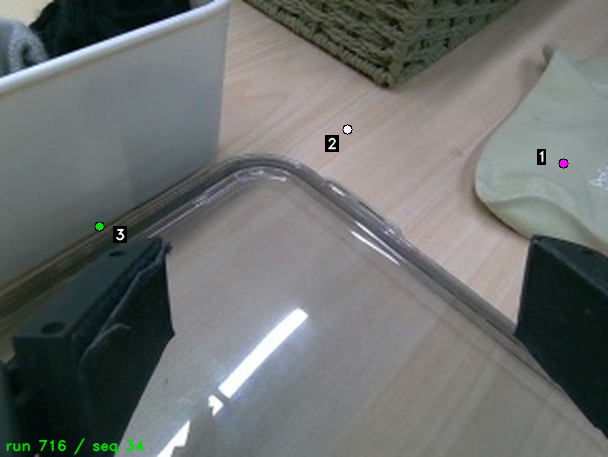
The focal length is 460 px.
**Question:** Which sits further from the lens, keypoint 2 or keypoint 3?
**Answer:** keypoint 2

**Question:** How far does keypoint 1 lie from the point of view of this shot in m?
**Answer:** 0.237 metres

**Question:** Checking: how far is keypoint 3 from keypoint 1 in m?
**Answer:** 0.224 metres

